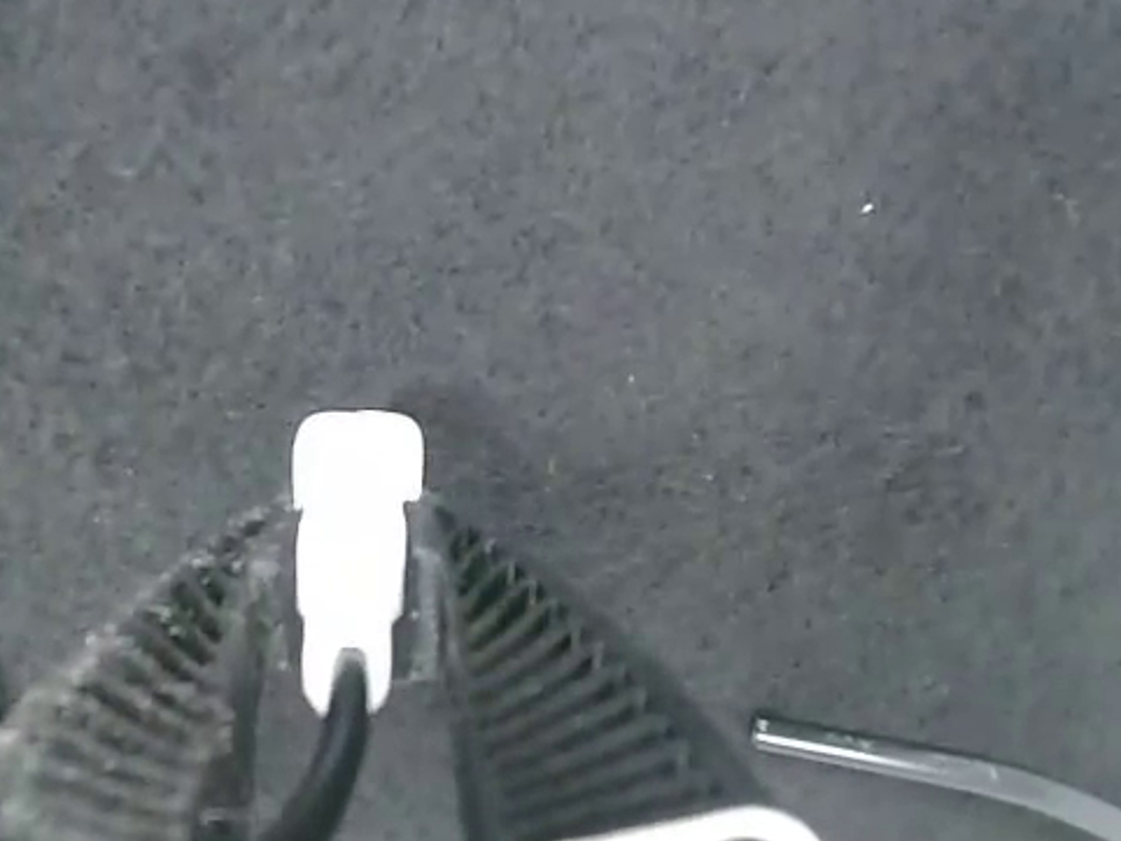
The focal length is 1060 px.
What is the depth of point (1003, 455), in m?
0.147
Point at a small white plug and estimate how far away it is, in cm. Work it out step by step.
Position in the image: (355, 511)
Opposite edges: (357, 411), (357, 651)
Span in the image = 651 − 411 = 240 px
Actual span ≈ 3.0 cm
Distance from the camera = focal length × actual span ÷ span in the image = 1060 × 3.0 ÷ 240 = 13.2 cm
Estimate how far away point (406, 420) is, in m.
0.133
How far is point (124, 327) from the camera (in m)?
0.129
